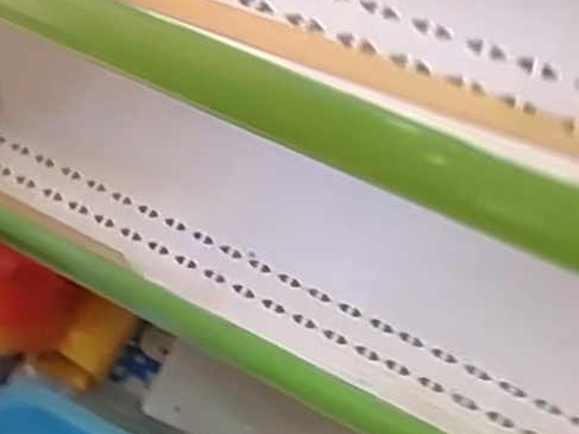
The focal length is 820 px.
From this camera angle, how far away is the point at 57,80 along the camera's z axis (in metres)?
0.721

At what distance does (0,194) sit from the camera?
24.54 inches

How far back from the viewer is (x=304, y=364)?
0.577 metres

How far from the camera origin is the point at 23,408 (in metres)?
0.745

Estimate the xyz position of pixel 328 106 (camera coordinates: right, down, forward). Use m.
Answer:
(0.016, -0.047, 0.350)

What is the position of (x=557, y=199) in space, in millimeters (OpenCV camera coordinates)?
(105, -7, 332)

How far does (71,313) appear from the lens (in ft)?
2.514

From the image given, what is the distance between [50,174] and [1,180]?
0.129 feet

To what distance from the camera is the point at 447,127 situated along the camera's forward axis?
0.338 m

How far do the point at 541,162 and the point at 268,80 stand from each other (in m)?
0.117

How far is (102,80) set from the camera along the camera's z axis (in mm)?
722

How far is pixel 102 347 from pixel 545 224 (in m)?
0.516

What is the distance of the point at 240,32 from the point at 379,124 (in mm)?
72

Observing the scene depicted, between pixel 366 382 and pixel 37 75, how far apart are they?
0.399 m

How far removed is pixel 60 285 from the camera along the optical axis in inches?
30.33

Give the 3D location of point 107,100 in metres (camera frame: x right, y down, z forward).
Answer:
(-0.163, -0.105, 0.722)

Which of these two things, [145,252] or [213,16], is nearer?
[213,16]

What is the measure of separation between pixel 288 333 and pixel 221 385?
0.256m

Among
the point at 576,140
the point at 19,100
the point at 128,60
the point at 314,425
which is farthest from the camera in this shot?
the point at 314,425

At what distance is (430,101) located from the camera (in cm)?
34.3

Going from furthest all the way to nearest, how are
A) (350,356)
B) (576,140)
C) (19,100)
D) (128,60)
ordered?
1. (19,100)
2. (350,356)
3. (128,60)
4. (576,140)

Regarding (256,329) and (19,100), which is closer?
(256,329)
